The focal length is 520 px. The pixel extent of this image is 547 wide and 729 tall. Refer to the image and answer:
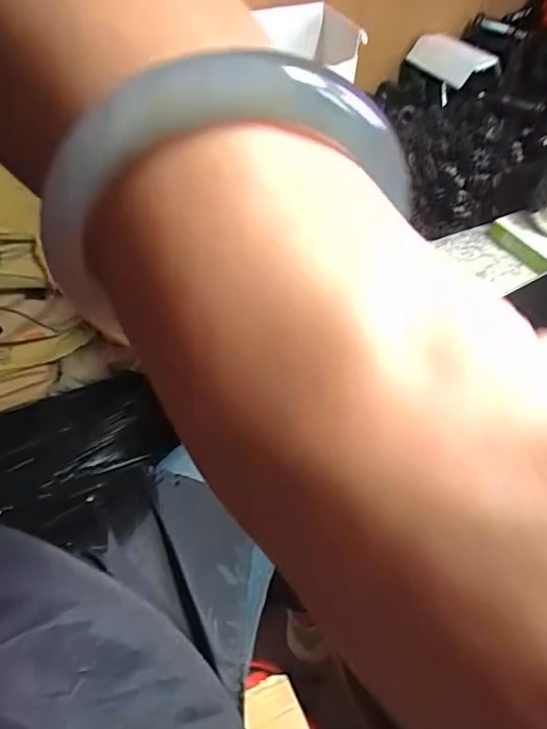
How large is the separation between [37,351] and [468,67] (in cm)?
111.6

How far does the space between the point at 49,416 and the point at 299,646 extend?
81.1cm

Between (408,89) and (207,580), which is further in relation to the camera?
(408,89)

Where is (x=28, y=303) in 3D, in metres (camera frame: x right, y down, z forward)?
(-0.557, -0.139, 1.184)

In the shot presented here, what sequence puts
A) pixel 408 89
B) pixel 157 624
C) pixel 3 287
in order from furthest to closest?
1. pixel 3 287
2. pixel 408 89
3. pixel 157 624

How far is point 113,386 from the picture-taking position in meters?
1.294

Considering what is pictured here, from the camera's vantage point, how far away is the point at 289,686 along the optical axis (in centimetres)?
50.5

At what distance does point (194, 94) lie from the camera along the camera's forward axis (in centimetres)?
7.4

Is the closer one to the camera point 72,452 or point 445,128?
point 445,128

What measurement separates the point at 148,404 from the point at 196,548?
82.7 centimetres

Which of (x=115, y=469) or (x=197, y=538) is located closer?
(x=197, y=538)

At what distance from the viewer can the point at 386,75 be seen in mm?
617

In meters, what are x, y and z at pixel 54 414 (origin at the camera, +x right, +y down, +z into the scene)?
(-0.532, 0.121, 1.265)

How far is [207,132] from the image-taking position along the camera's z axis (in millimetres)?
76

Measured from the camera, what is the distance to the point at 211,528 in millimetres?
448

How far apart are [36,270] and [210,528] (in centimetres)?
84.9

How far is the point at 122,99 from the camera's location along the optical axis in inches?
2.92

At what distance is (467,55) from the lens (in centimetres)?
55.6

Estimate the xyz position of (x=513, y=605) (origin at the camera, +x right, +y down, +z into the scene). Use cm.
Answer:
(2.6, 2.6, 5.6)

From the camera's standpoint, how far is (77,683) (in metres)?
0.231

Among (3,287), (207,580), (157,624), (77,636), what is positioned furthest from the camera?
(3,287)

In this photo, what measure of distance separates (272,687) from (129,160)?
549 millimetres
